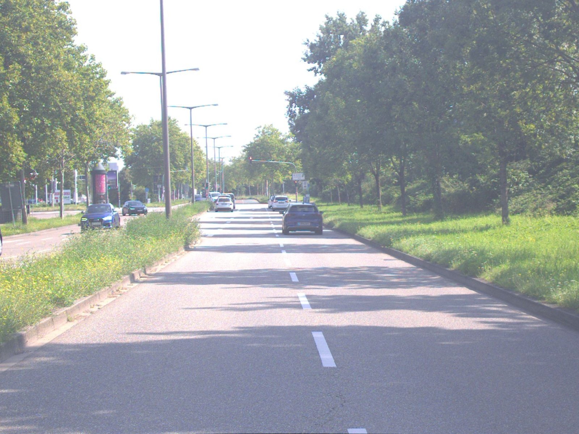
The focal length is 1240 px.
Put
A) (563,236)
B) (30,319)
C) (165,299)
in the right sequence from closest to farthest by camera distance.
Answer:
(30,319)
(165,299)
(563,236)

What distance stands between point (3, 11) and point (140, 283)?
43.9 metres

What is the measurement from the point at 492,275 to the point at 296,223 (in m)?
33.3

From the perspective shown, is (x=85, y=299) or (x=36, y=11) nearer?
(x=85, y=299)

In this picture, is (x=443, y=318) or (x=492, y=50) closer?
(x=443, y=318)

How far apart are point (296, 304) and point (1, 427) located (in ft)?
32.6

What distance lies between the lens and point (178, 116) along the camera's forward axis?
48114mm

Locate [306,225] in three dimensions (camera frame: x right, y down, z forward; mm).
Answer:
(738, 384, 54683)

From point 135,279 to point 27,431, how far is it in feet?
43.9

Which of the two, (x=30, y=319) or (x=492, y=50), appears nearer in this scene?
(x=30, y=319)

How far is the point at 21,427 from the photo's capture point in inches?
331

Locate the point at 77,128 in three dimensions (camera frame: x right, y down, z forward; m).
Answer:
(-13.59, -5.62, 79.51)

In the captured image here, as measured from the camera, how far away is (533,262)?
22.0 m

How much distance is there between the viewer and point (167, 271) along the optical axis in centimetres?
2622

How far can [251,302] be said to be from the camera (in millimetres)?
18398

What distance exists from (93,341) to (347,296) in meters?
6.83

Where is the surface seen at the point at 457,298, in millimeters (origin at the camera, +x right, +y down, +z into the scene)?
(2595, 1255, 19116)

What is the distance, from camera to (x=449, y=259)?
26.8 meters

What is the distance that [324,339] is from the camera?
530 inches

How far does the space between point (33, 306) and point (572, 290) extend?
732 centimetres

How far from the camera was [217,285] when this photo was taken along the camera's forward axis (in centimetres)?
2160

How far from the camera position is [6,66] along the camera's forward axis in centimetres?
6034

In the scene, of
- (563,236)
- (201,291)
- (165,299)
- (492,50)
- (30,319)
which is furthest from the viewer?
(563,236)
